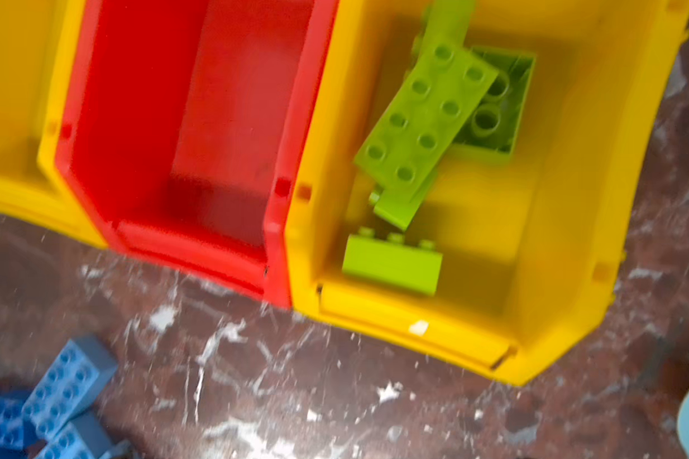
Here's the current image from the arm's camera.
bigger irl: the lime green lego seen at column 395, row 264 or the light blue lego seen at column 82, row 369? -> the light blue lego
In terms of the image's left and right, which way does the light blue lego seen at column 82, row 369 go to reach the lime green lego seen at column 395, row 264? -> right
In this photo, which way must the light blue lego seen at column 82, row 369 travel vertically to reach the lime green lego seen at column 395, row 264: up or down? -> up
